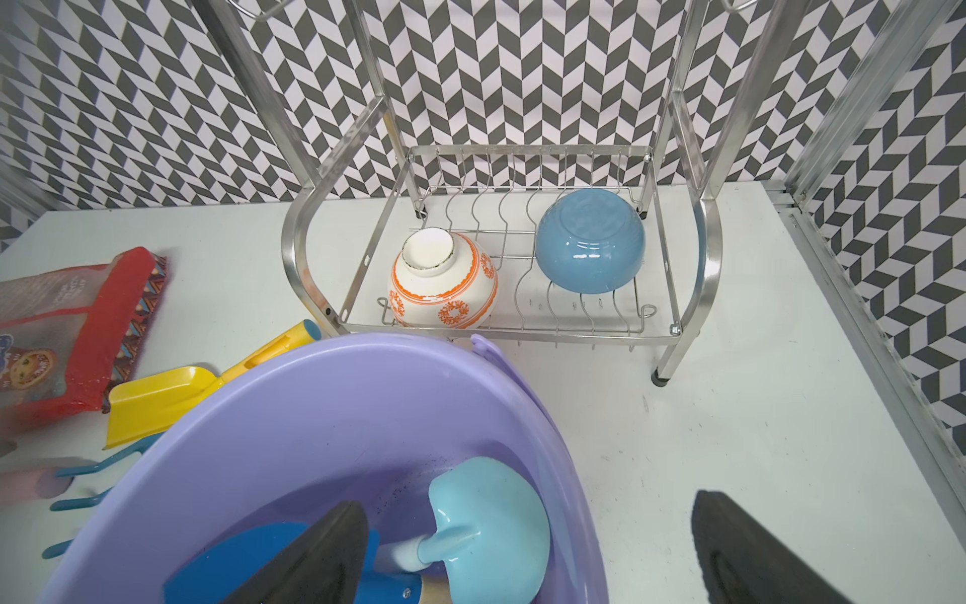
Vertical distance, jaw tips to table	22 cm.
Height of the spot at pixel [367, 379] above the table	16 cm.
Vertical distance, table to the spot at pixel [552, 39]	17 cm.
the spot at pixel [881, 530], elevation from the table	0 cm.
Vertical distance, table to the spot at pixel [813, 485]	0 cm.
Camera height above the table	33 cm.
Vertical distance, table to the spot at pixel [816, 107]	9 cm.
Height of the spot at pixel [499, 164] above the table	4 cm.
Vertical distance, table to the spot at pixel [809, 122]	7 cm.
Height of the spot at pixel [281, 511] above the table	11 cm.
